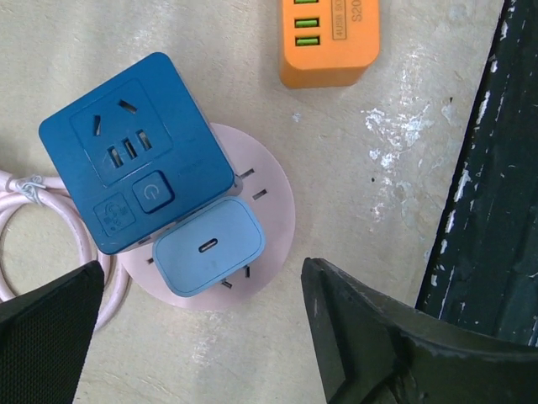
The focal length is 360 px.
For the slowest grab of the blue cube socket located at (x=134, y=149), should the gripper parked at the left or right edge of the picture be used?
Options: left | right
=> right
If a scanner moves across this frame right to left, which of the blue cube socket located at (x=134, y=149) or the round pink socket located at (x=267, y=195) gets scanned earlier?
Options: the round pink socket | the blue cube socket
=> the round pink socket
